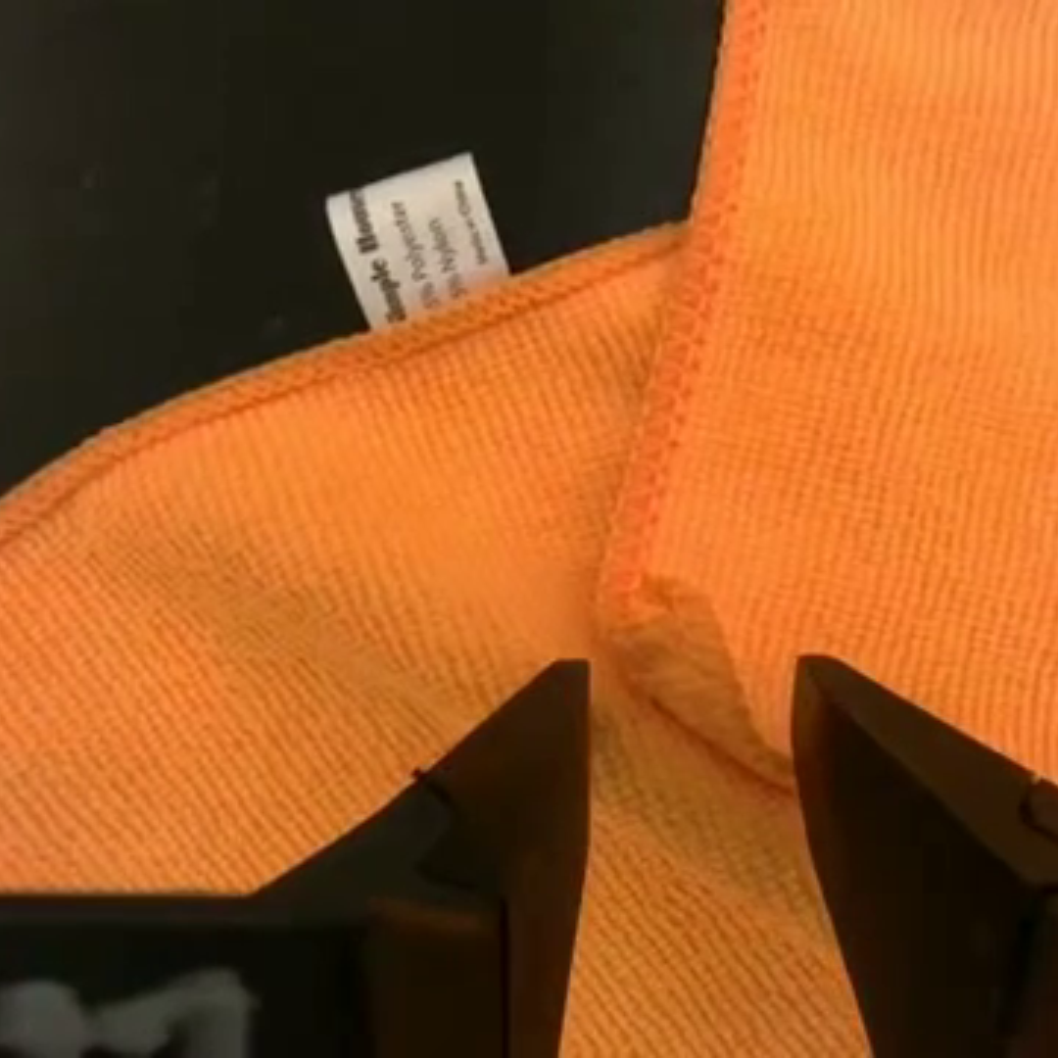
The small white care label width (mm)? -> 21 millimetres.
